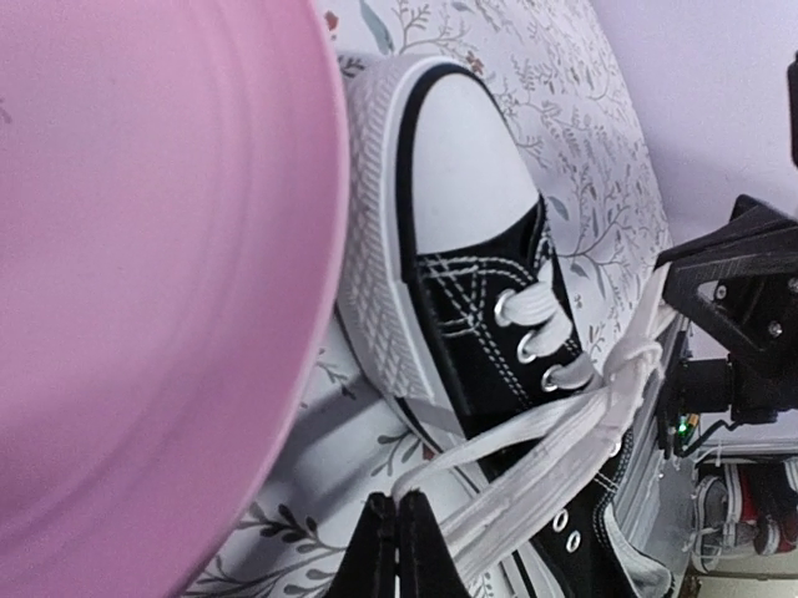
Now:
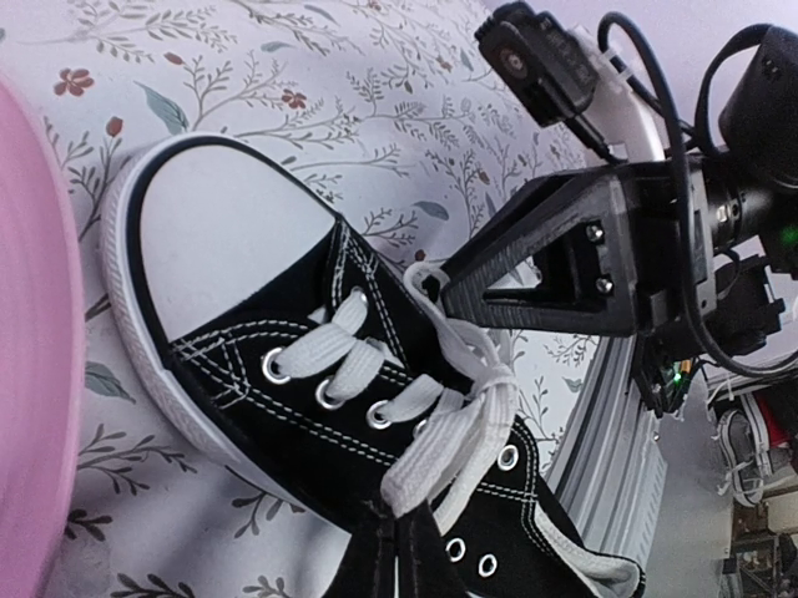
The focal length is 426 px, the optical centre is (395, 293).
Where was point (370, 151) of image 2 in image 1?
[524, 136]
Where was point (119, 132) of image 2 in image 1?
[334, 29]
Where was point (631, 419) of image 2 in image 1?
[646, 453]
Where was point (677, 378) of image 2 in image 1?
[682, 429]
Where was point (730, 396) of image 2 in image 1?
[716, 462]
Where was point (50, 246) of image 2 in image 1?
[294, 108]
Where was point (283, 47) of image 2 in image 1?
[468, 11]
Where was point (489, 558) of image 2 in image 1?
[576, 535]
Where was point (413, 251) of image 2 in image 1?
hidden
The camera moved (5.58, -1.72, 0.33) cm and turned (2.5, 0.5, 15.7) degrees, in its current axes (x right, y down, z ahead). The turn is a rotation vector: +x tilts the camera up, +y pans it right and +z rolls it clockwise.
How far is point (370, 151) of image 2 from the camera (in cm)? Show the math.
In image 1: (524, 136)
Lens distortion: too large to triangulate
Depth ≈ 21.1 cm
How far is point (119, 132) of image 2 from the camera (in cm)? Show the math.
In image 1: (334, 29)
Lens distortion: too large to triangulate
Depth ≈ 12.5 cm
